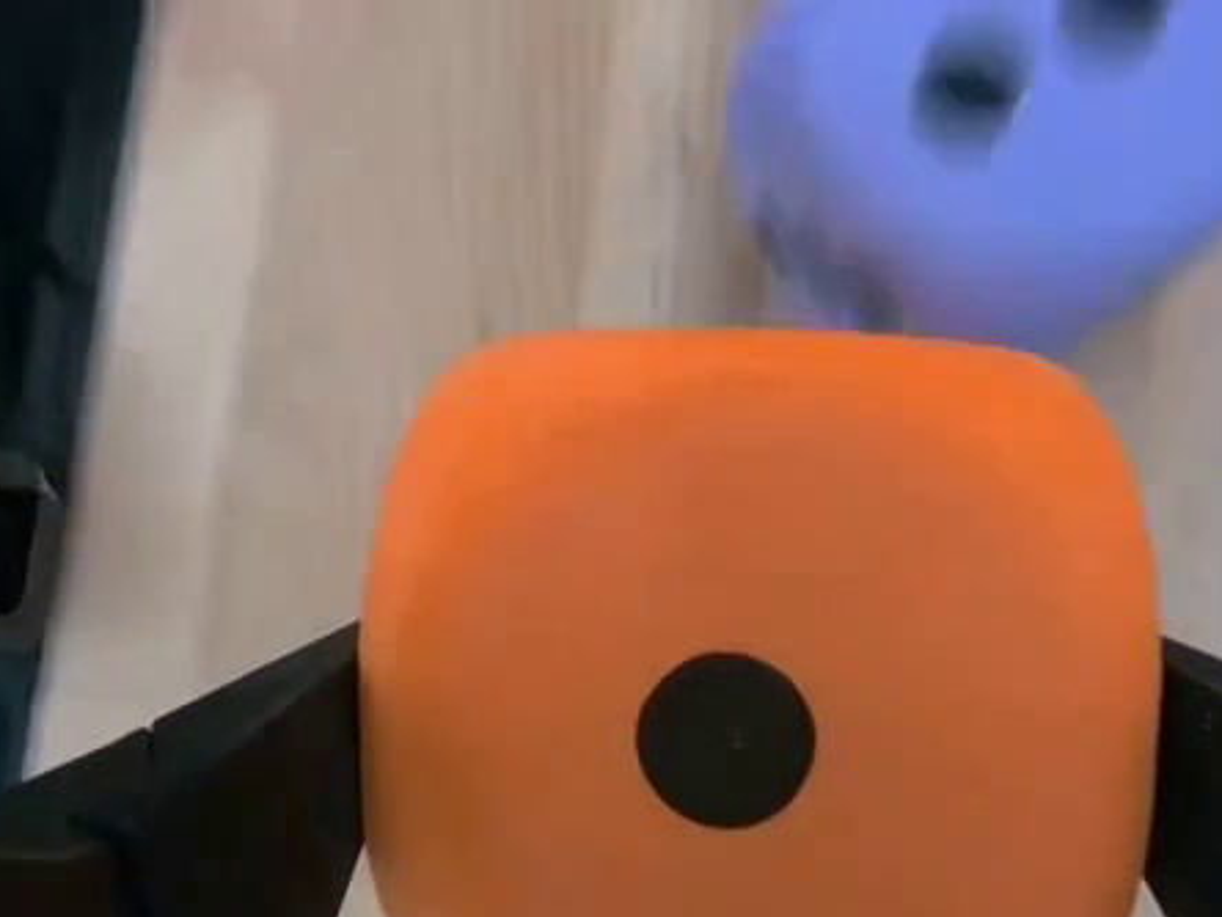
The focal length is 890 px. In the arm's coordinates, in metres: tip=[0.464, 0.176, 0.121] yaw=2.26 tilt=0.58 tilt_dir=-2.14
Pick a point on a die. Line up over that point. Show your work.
Die: at (758, 654)
Spot straight below the gripper: (729, 651)
Offset right in the picture ≈ 0.006 m
Offset up in the picture ≈ -0.001 m
Picture right, in the arm's axes = (cos(yaw), sin(yaw)) = (cos(2.26), sin(2.26)) = (-0.636, 0.772)
Picture up, in the arm's axes = (-sin(yaw), cos(yaw)) = (-0.772, -0.636)
Move = offset right · picture right + offset up · picture up = 0.006 · (-0.636, 0.772) + (-0.001) · (-0.772, -0.636) = (-0.003, 0.005) m
Target = tip + move = (0.464, 0.176) + (-0.003, 0.005) = (0.461, 0.181) m
Length of the move = √((-0.003)² + 0.005²) = 0.006 m
Lined up before the move (within 0.02 m)? 0.006 < 0.02, so yes
